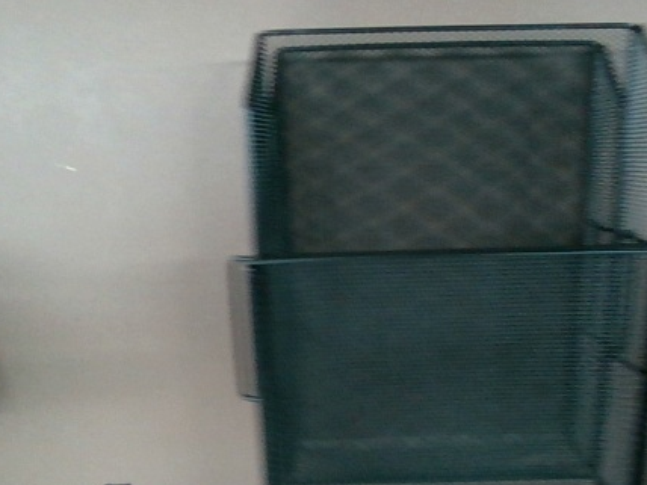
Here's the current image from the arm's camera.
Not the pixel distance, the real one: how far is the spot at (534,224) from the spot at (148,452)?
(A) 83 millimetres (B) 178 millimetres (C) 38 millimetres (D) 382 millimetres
D
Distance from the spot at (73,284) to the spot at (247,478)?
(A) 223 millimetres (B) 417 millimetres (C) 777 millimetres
A
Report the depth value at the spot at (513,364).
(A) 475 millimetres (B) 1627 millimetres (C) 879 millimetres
A
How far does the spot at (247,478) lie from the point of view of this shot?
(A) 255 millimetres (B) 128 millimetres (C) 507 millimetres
C
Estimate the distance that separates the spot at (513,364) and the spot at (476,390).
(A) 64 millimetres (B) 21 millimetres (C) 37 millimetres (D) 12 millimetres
C
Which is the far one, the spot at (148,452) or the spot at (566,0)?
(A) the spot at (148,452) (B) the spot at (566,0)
A
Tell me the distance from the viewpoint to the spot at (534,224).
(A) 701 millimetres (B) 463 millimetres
B
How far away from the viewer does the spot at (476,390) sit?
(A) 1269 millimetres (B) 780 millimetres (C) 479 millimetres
C
